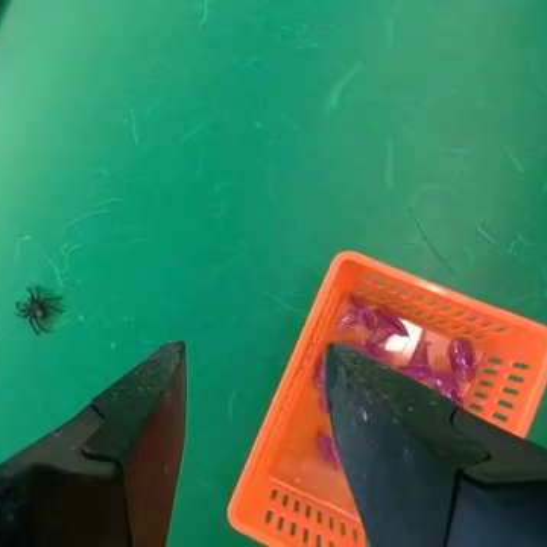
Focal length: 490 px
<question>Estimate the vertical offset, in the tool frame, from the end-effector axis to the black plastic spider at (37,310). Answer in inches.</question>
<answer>down 3.2in</answer>
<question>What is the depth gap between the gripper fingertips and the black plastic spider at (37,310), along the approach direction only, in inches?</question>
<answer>about 8.5in</answer>
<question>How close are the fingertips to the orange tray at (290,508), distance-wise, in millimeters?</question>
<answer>about 206mm</answer>
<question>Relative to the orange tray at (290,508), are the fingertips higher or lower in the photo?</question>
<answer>higher</answer>
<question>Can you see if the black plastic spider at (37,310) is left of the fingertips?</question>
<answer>yep</answer>
